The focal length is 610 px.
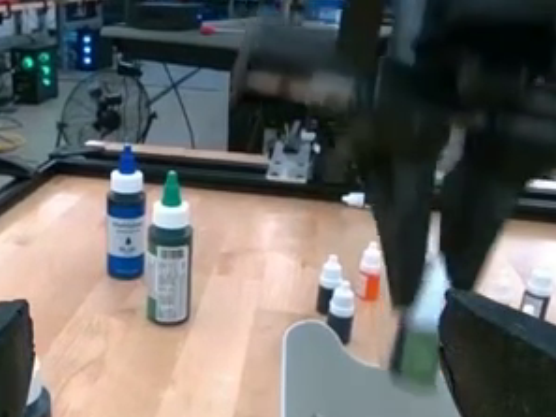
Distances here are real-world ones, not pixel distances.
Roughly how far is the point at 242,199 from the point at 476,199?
483mm

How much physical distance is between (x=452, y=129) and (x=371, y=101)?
33mm

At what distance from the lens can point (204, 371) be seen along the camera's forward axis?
0.402 m

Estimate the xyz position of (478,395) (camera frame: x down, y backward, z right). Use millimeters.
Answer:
(29, -100, 30)

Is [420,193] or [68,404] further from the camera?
[68,404]

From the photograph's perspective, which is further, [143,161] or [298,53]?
[143,161]

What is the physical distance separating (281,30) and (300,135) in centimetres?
56.3

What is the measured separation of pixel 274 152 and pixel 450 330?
26.58 inches

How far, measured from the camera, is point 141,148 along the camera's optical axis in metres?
0.820

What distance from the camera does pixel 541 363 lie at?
0.284 feet

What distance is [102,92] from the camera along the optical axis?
313.6cm

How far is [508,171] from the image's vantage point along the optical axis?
9.47 inches

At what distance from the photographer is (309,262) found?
1.885 feet

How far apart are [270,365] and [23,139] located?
3.066 meters

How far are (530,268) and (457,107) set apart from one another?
42.0 cm

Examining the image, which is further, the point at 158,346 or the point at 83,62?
the point at 83,62

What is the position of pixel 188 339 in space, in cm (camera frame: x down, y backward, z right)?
(9.4, -43.2, -6.6)

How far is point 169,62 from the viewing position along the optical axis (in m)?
1.175

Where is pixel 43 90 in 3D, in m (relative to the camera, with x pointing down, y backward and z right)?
(-0.792, -3.855, -1.565)

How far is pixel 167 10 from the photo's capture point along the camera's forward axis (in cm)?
119.6

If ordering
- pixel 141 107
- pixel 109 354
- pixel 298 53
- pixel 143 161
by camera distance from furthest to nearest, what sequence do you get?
pixel 141 107, pixel 143 161, pixel 109 354, pixel 298 53

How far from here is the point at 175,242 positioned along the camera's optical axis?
42.1 cm

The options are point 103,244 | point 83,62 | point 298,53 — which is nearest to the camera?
point 298,53
